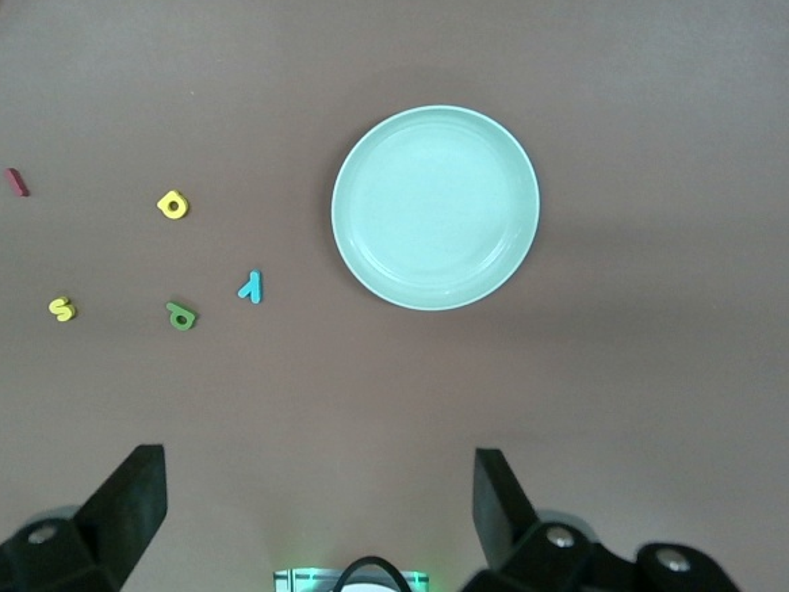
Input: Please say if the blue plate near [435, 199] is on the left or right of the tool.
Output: right
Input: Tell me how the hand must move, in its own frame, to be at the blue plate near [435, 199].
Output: 0.089 m right; 0.086 m up; 0.367 m forward
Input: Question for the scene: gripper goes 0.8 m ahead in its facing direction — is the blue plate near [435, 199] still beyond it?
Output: no
